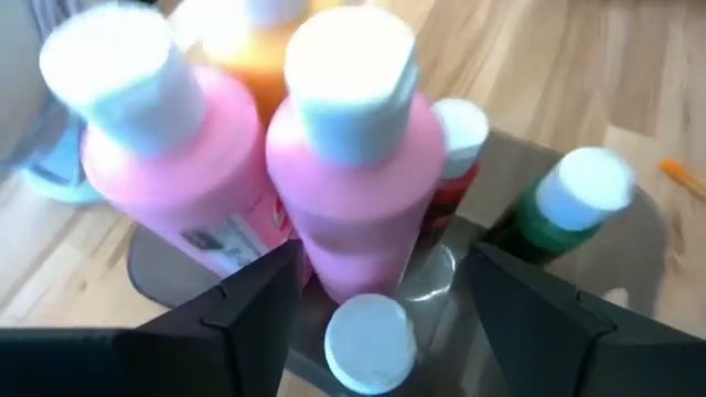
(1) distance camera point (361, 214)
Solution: Approximately 0.086 metres.
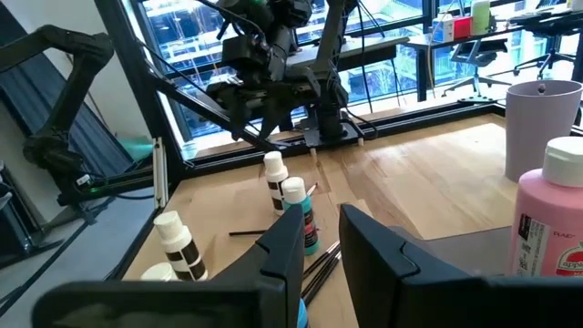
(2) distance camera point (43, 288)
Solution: Approximately 1.743 metres.
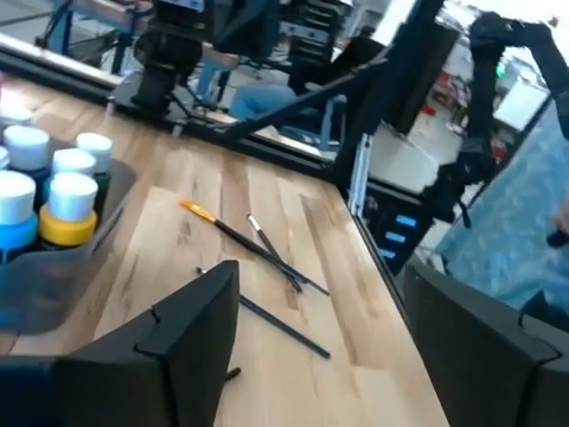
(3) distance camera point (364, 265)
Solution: Approximately 0.515 metres.
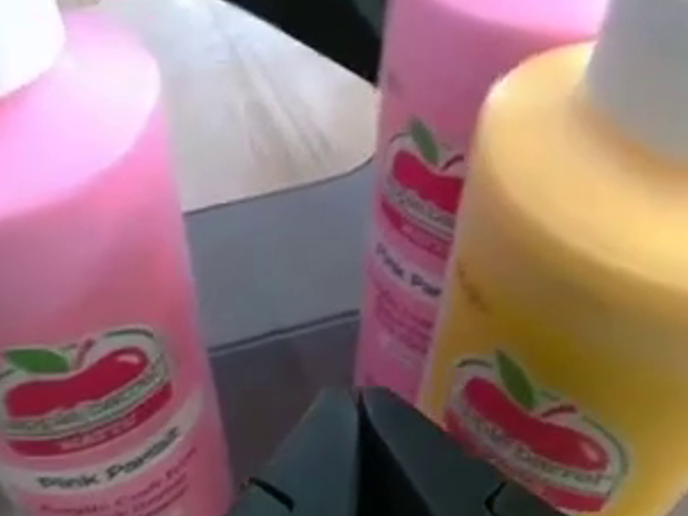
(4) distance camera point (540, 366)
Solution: Approximately 0.087 metres.
